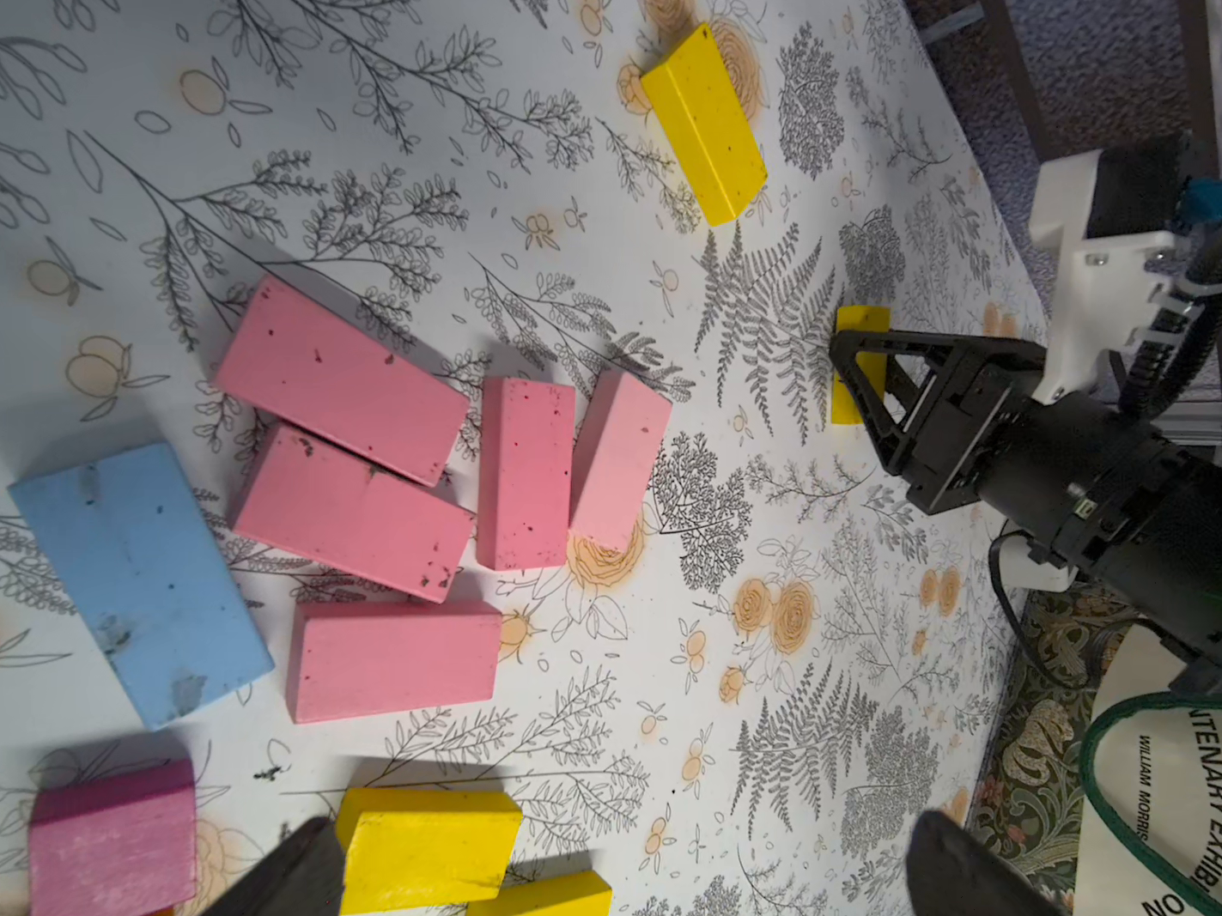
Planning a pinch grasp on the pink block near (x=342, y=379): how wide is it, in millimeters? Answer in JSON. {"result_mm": 28}
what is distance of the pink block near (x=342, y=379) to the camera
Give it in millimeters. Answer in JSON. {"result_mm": 155}
